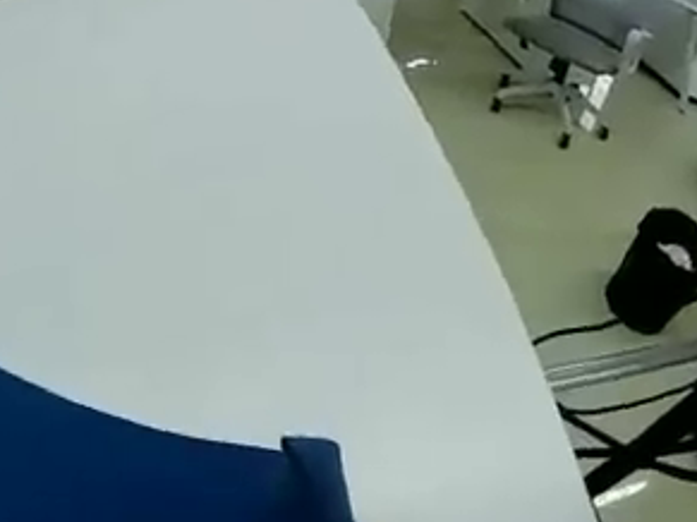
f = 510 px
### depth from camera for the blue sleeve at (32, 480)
175 mm

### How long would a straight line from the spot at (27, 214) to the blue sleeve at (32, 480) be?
199 mm

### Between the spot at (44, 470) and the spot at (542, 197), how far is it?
1795 mm

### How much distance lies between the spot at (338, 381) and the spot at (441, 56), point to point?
2649 mm

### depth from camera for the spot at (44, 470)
180 mm

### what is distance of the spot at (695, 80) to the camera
2965 mm

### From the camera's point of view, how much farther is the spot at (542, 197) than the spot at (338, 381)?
1494 mm

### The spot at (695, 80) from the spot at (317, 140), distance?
3901 mm

